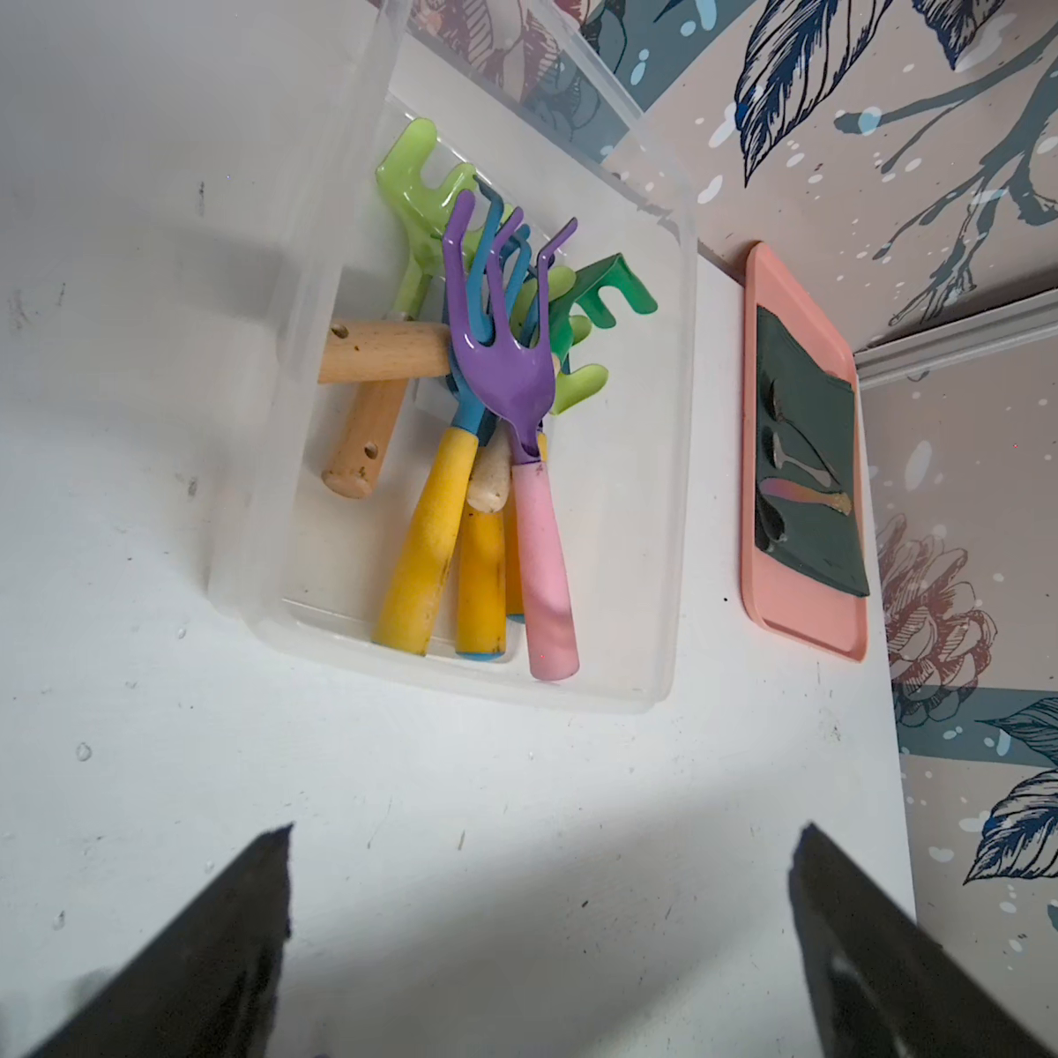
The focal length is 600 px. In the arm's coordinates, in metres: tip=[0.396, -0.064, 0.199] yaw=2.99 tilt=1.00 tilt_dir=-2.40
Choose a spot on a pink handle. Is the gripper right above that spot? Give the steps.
Pink handle: pixel (555, 659)
Spot straight below the gripper: (200, 751)
Gap right in the image ≈ 0.131 m
Gap up in the image ≈ 0.033 m
Image right, in the arm's axes = (cos(yaw), sin(yaw)) = (cos(2.99), sin(2.99)) = (-0.989, 0.151)
Image up, in the arm's axes = (-sin(yaw), cos(yaw)) = (-0.151, -0.989)
Move = gap right · image right + gap up · image up = 0.131 · (-0.989, 0.151) + 0.033 · (-0.151, -0.989) = (-0.135, -0.013) m
New position = tip + move = (0.396, -0.064) + (-0.135, -0.013) = (0.261, -0.077) m
Length of the move = √((-0.135)² + (-0.013)²) = 0.136 m
Lined up (within 0.02 m)? 0.136 ≥ 0.02, so no
